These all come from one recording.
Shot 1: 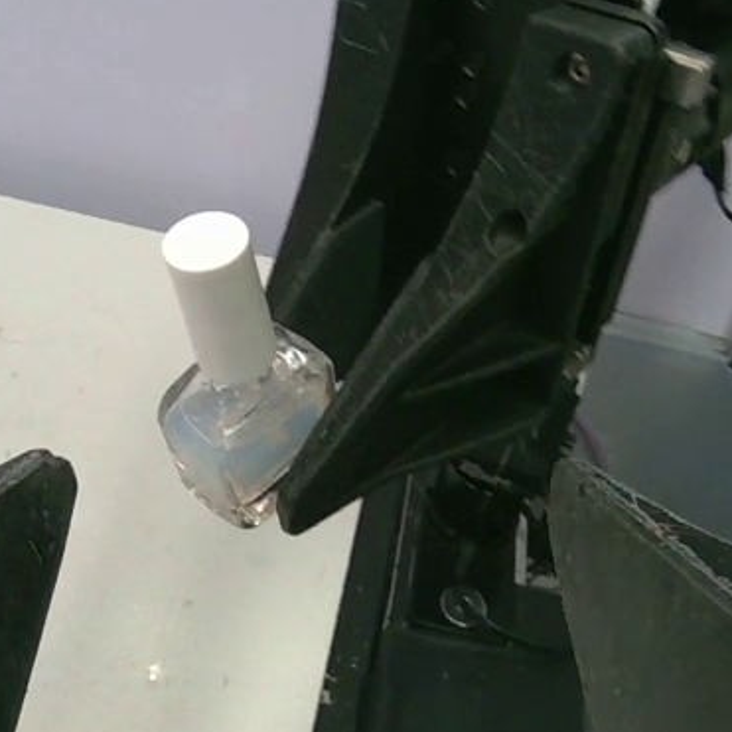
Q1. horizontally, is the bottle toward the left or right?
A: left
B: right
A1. A: left

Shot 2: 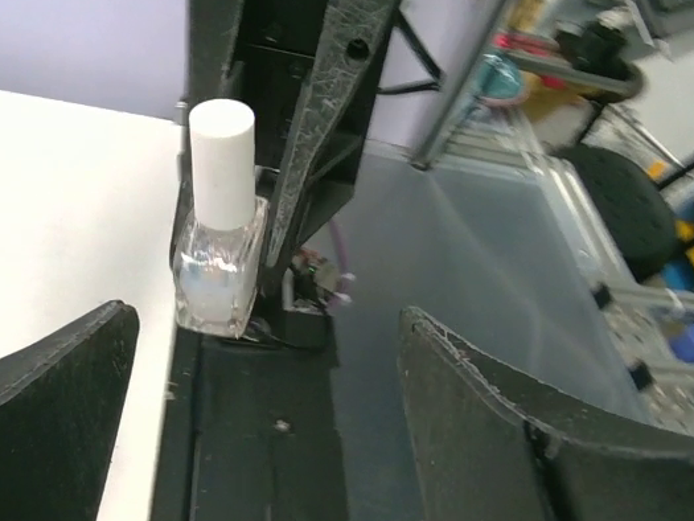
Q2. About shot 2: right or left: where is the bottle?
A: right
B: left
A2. B: left

